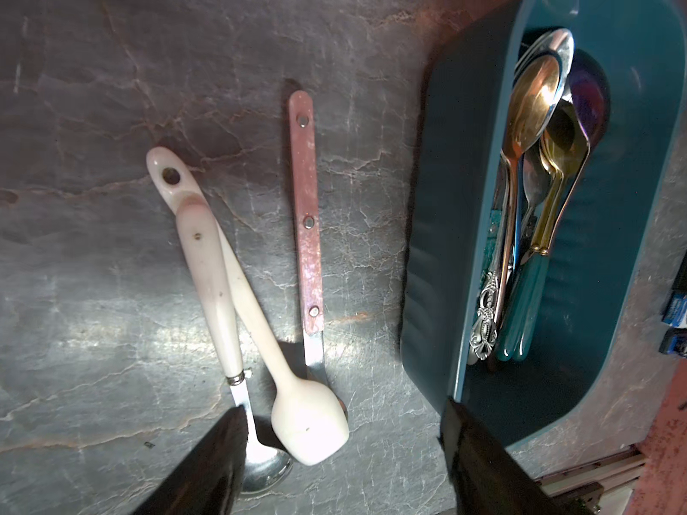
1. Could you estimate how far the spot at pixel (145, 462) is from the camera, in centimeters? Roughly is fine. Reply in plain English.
The spot at pixel (145, 462) has a depth from the camera of 15 cm.
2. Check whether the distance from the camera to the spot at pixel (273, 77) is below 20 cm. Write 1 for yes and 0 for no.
1
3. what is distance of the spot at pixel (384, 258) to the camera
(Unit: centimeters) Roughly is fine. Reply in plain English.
The distance from the camera to the spot at pixel (384, 258) is 19 cm.
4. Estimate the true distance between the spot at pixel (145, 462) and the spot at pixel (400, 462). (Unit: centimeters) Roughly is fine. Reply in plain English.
A string stretched from the spot at pixel (145, 462) to the spot at pixel (400, 462) would measure 19 cm.
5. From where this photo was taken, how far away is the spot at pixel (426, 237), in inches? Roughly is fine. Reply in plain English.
From the viewpoint of this photo, the spot at pixel (426, 237) is 6 in away.
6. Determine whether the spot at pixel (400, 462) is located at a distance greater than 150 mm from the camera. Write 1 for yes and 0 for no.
1
